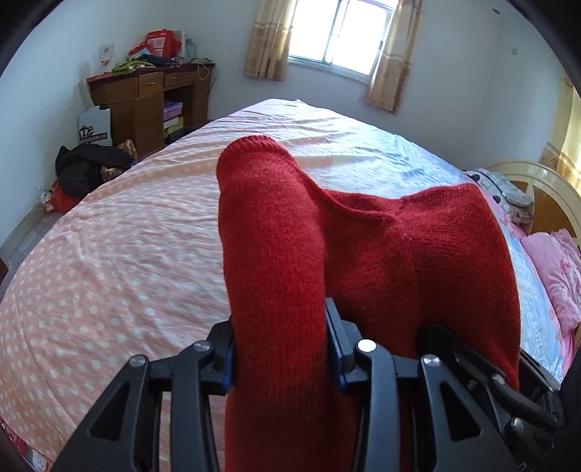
Measure the straight-line distance from the surface at (97, 286) to the surface at (240, 323). Report lengths in m.
0.194

How far does the surface at (97, 286) lie from the point of view of this shot? Report lengths in m.
0.168

Work out how far the surface at (240, 323) is from the camera's viewpoint. Report lengths in m.
0.084

Depth estimate for the surface at (321, 155), please. Report lengths in m.
0.498

Of the surface at (320, 420) and the surface at (456, 206), is the latter farther from the camera? (Y/N)
Y

Which sits further from the lens, the surface at (350, 184) or the surface at (304, 109)?
surface at (304, 109)

Next, the distance between the surface at (350, 184) and the surface at (321, 155). Report lengths in m.
0.115

